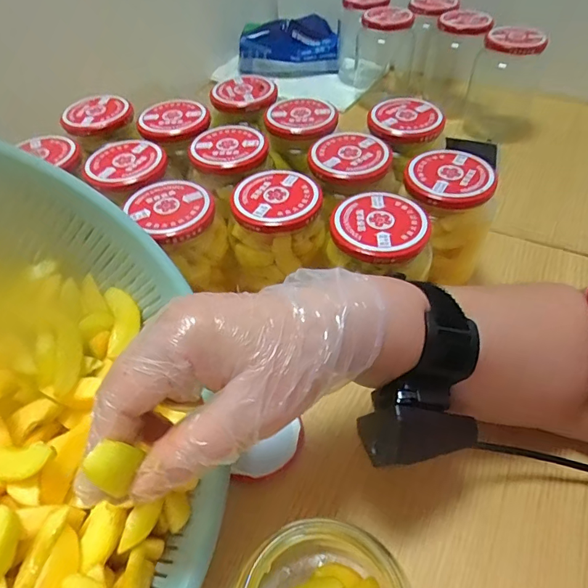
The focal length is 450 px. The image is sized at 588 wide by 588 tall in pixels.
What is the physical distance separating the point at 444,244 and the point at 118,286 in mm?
256

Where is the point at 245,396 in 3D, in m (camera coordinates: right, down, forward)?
(-0.020, 0.042, 0.185)

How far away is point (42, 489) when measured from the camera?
24.7 centimetres

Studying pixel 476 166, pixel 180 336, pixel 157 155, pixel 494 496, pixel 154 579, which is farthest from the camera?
pixel 157 155

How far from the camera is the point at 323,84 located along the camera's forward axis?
768 millimetres

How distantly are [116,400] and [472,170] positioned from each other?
0.312 metres

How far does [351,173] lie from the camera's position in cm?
37.0

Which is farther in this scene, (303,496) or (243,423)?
(303,496)

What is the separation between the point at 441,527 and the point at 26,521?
24.7 centimetres

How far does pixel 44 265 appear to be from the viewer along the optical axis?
311 millimetres

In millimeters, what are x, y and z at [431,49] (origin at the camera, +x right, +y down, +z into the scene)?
(200, -358, 661)

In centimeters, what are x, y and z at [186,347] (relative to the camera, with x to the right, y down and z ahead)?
(-4.3, 2.1, 18.2)

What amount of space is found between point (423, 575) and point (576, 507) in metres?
0.116

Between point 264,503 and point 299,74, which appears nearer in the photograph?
point 264,503

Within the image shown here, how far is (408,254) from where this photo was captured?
0.307m

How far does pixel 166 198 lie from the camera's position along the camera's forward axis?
35.6 centimetres

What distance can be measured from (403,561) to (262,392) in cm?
18.7

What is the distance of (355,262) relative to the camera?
1.069 ft

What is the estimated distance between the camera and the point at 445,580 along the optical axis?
279mm

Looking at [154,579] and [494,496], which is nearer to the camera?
[154,579]

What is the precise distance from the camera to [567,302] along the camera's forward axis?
297 millimetres

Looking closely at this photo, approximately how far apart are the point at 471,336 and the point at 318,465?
15.0cm

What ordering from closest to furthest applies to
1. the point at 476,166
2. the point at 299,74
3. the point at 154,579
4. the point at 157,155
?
1. the point at 154,579
2. the point at 476,166
3. the point at 157,155
4. the point at 299,74
